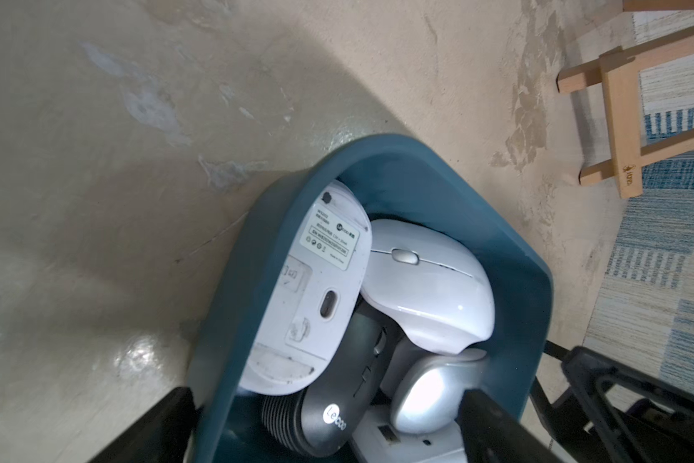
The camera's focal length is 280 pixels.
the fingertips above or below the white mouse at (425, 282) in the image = Below.
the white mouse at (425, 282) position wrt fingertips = 4.8cm to the right, 0.8cm up and 5.6cm forward.
